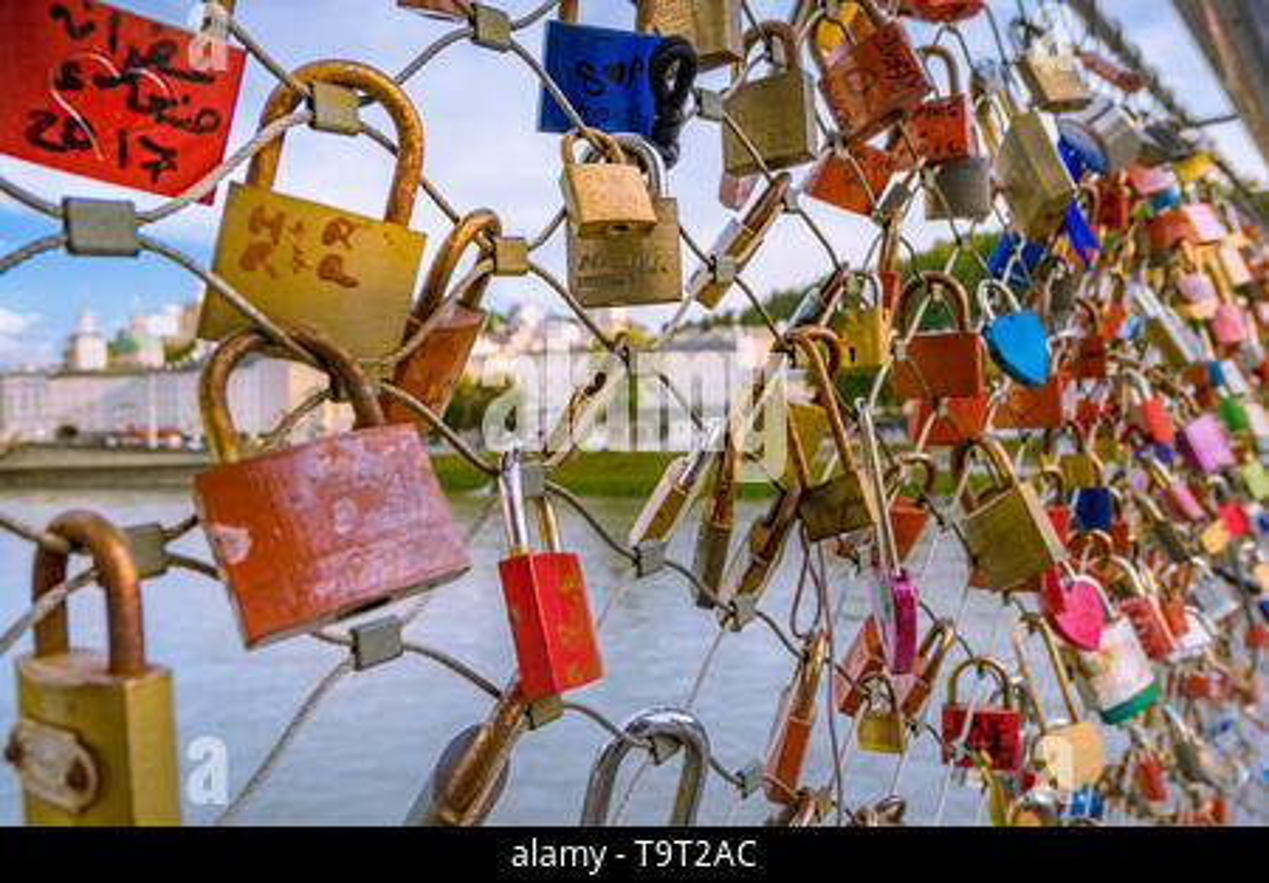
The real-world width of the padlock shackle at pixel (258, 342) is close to 3.5 cm.
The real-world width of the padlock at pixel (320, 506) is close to 4.9 cm.
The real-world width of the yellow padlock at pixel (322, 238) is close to 4.5 cm.
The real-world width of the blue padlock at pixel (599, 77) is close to 3.9 cm.
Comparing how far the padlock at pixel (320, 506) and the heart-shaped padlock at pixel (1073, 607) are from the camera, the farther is the heart-shaped padlock.
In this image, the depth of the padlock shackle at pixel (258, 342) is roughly 34.5 cm.
